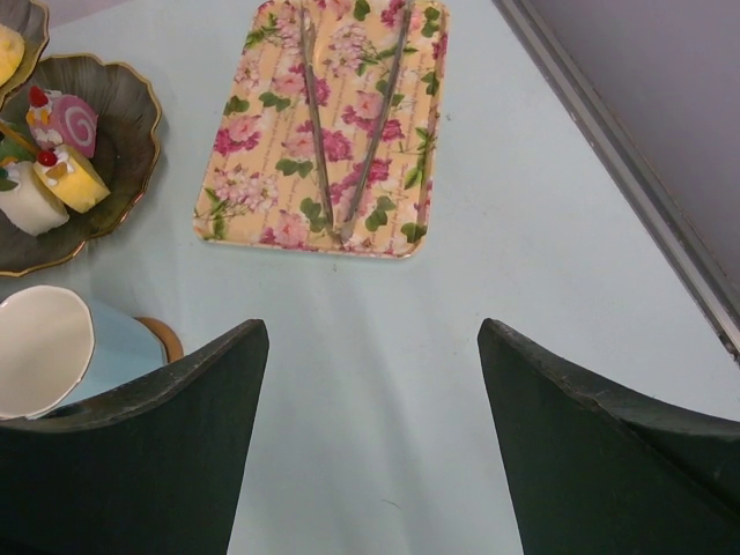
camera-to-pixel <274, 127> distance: 44.6 cm
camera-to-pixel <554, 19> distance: 48.8 cm
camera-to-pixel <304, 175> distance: 42.3 cm
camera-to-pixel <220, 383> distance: 10.7 cm
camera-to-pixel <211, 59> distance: 48.9 cm
